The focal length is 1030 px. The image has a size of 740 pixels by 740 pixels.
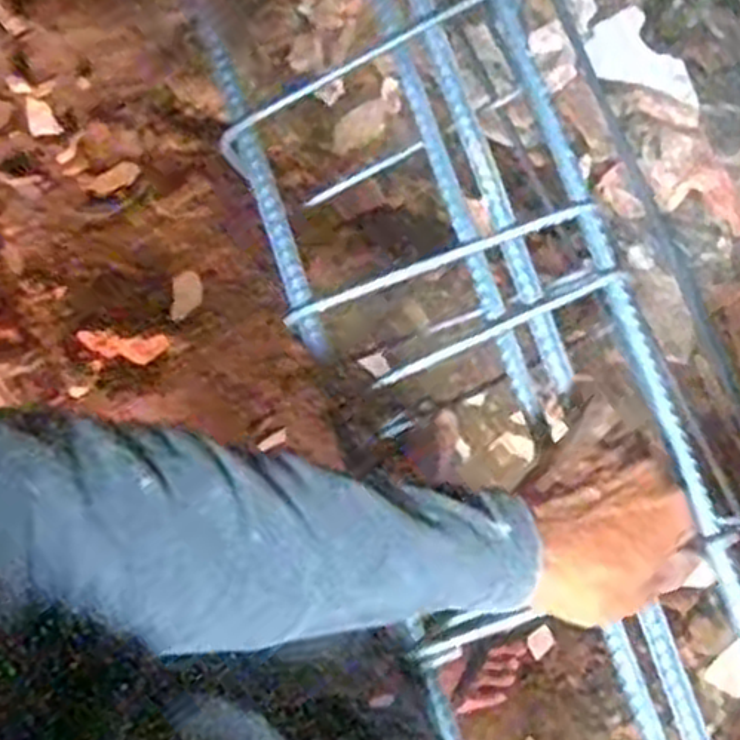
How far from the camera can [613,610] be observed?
19.34 inches

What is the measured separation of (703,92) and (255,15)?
0.69 m

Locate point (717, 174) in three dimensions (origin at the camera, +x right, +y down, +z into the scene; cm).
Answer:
(48.7, -27.5, 138.5)

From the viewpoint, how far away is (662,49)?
55.38 inches

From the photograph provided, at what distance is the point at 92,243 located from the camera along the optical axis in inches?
62.41

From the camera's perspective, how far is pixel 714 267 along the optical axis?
4.506 ft

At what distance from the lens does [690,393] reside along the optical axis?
4.558 ft

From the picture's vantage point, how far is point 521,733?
50.19 inches

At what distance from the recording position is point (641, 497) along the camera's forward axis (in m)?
0.50

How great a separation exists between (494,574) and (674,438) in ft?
0.65

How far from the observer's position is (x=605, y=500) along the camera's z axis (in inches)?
19.28

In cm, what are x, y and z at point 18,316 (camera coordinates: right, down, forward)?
(-48.7, -7.4, 156.7)

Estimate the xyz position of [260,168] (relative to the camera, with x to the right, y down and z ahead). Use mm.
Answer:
(-65, -126, 665)

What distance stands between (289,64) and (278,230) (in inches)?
39.34

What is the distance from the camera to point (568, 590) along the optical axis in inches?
18.45
